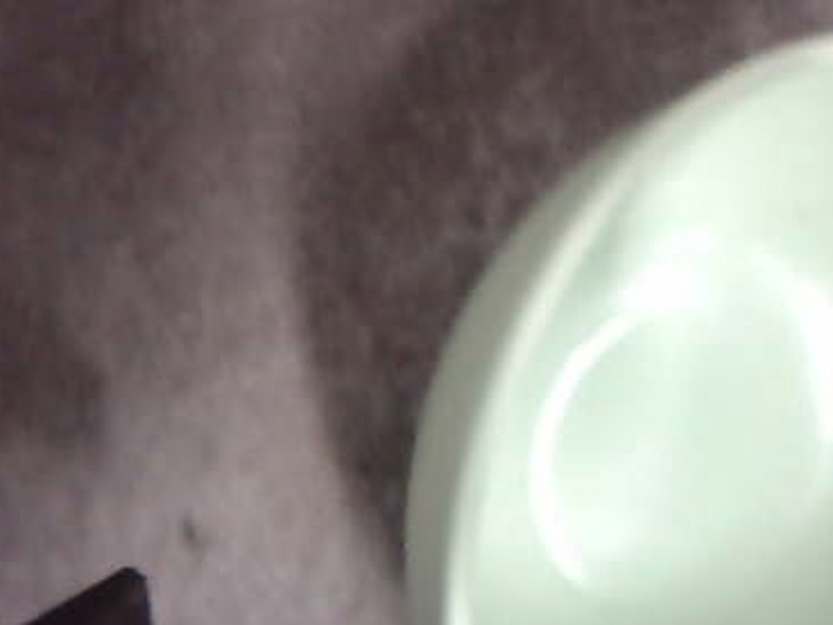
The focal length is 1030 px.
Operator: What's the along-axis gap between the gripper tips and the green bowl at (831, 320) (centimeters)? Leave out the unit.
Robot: 8.3
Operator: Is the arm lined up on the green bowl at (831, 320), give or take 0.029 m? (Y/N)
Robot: N.
